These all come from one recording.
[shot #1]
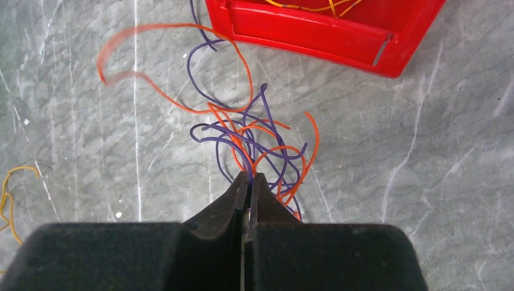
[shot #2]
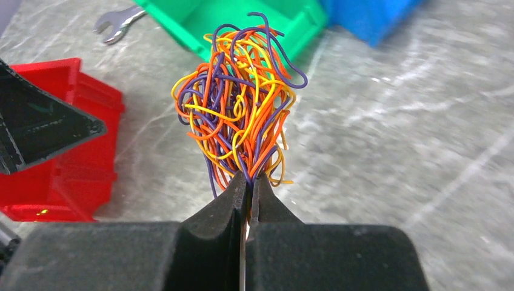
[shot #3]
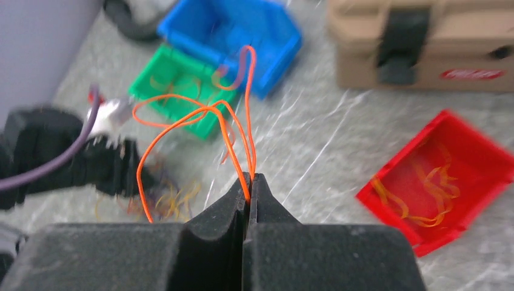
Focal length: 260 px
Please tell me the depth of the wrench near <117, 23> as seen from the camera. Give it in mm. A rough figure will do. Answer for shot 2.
373
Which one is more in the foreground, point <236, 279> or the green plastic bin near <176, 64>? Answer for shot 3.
point <236, 279>
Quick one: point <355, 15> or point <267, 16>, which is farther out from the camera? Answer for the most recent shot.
point <267, 16>
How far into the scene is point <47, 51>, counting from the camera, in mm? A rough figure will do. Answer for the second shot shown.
403
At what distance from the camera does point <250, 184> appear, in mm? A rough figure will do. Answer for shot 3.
122
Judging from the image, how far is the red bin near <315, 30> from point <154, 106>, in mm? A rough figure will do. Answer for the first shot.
154
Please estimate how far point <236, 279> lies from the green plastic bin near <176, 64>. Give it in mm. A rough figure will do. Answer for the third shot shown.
557
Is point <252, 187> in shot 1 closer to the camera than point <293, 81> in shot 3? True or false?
true
